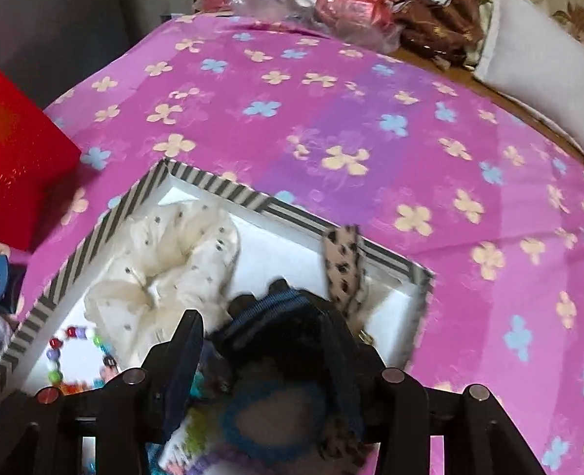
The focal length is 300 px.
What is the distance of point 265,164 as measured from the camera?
27.9 cm

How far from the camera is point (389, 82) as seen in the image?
396mm

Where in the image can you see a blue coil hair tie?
(274,418)

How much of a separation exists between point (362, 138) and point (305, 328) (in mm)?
224

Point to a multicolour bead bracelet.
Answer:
(78,335)

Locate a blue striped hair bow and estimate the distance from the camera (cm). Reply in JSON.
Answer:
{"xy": [279, 311], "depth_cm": 15.7}

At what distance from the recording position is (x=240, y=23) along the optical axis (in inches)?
18.81

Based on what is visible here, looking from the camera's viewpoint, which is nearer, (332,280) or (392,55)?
(332,280)

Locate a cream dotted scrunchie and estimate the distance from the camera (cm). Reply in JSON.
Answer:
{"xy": [162, 266], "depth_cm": 18.1}

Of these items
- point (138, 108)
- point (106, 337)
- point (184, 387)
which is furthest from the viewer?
point (138, 108)

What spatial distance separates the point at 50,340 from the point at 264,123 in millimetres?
295

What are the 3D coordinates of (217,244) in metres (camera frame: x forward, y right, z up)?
(0.194, -0.049, -0.005)

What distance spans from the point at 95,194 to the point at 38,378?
7.14 inches

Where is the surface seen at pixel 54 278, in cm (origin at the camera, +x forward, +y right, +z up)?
(15.9, -16.3, -2.8)

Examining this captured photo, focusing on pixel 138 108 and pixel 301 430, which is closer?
pixel 301 430

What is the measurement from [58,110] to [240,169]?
33.0cm

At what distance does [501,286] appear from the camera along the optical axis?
0.222 meters

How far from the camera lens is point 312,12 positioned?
552 millimetres

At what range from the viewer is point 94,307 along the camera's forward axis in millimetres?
152

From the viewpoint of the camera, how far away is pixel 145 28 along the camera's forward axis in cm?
109.9

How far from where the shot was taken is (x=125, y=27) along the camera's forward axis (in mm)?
858
